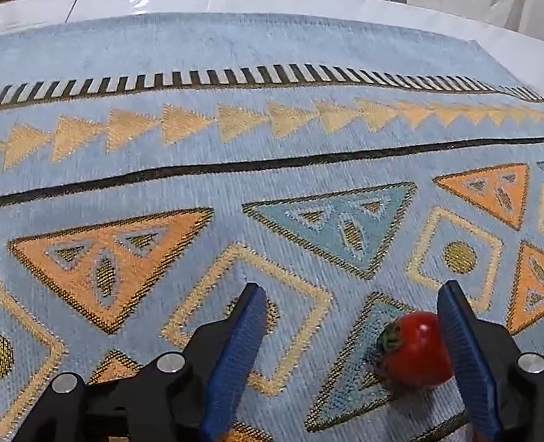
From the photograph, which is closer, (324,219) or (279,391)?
(279,391)

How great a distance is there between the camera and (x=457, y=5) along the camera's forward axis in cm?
49.6

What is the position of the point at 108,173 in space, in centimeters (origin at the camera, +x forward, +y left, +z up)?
(15.1, 7.1, 1.9)

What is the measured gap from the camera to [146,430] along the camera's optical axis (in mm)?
64

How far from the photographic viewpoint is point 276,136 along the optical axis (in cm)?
18.1

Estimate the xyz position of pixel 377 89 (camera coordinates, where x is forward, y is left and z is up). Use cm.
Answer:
(22.4, -6.5, 8.3)

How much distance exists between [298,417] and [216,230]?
7.5 cm

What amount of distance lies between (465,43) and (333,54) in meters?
0.207

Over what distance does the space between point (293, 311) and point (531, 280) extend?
0.412ft

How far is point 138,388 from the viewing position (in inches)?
2.97

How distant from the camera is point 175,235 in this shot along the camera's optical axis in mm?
143

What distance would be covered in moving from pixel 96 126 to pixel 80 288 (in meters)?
0.079

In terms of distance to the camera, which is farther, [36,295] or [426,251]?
[426,251]

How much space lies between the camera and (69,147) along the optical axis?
0.154 meters

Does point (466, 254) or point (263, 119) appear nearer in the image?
point (466, 254)

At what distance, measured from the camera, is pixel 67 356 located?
111mm

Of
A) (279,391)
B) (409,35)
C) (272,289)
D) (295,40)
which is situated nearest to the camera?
(279,391)

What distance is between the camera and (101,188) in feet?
0.483

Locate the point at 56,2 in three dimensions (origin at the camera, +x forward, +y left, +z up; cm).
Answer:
(27.1, 21.4, 19.2)

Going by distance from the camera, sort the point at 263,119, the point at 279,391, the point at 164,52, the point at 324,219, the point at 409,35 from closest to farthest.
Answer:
1. the point at 279,391
2. the point at 324,219
3. the point at 263,119
4. the point at 164,52
5. the point at 409,35

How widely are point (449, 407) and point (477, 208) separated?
0.107 m

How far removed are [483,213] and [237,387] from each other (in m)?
0.155

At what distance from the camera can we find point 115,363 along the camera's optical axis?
11.3cm
